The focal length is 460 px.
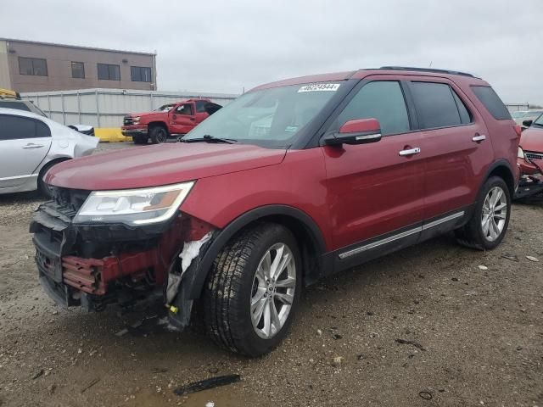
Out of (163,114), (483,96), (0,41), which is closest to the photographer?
(483,96)

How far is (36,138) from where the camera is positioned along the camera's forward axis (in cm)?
724

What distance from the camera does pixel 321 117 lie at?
3193 mm

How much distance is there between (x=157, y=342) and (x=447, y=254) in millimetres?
3150

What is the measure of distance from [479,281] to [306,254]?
190 centimetres

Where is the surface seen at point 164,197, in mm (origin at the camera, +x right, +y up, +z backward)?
(-567, 29, -2422)

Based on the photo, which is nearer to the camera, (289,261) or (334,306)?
(289,261)

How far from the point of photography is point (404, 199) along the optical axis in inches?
145

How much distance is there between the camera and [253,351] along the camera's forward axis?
2.74 metres

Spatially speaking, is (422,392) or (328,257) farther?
(328,257)

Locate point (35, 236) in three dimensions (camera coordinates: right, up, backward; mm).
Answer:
(-1549, -220, -3004)

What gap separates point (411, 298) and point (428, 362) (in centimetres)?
96

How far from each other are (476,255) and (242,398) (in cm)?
327

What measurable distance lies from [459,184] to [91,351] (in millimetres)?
3401

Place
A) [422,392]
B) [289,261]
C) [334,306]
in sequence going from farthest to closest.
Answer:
1. [334,306]
2. [289,261]
3. [422,392]

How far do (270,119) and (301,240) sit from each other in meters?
1.03

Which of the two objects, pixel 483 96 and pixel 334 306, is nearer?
pixel 334 306

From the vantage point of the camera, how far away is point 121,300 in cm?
256

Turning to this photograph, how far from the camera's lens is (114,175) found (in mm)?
2549

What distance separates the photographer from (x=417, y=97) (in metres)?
4.01

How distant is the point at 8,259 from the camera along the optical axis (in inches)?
183

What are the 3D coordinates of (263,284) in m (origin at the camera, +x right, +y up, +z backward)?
(-0.05, -0.50, -2.81)

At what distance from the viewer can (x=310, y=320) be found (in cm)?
334
